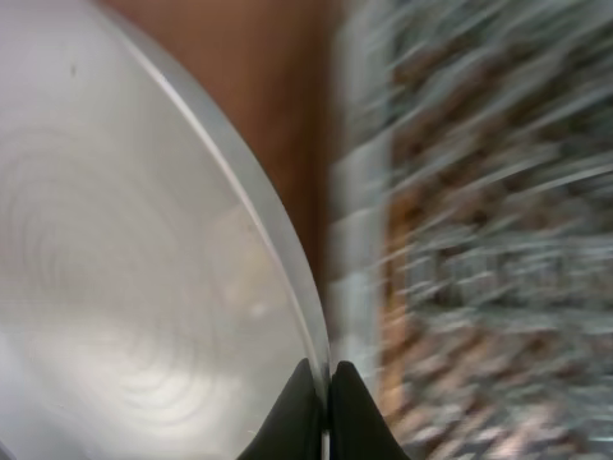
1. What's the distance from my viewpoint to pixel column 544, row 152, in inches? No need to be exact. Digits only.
13
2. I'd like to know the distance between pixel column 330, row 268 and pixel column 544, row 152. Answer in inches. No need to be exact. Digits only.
8
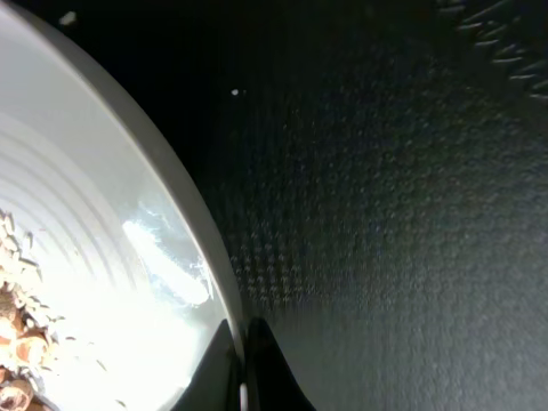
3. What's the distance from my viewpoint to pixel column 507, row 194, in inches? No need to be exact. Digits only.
5
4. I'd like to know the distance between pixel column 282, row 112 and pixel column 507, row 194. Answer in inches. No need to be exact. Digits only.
3
